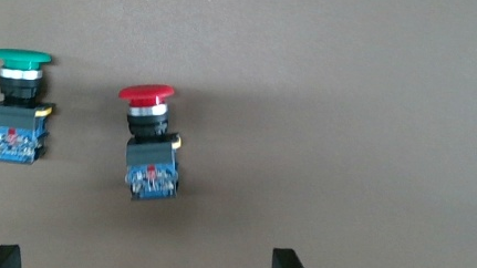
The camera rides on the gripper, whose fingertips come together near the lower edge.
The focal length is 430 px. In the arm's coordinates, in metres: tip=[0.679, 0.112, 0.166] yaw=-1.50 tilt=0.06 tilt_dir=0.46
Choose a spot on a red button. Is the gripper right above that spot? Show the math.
Red button: pixel (148, 145)
Where the gripper would land: (165, 177)
Error right in the picture ≈ -0.010 m
Error up in the picture ≈ 0.023 m
Picture right, in the arm's axes = (cos(yaw), sin(yaw)) = (cos(-1.50), sin(-1.50)) = (0.071, -0.997)
Picture up, in the arm's axes = (-sin(yaw), cos(yaw)) = (0.997, 0.071)
Move = error right * picture right + error up * picture up = -0.010 * (0.071, -0.997) + 0.023 * (0.997, 0.071) = (0.022, 0.012) m
New position = tip + move = (0.679, 0.112) + (0.022, 0.012) = (0.701, 0.124) m
Length of the move = sqrt(0.022^2 + 0.012^2) = 0.025 m
Lined up (within 0.02 m)? 0.025 >= 0.02, so no
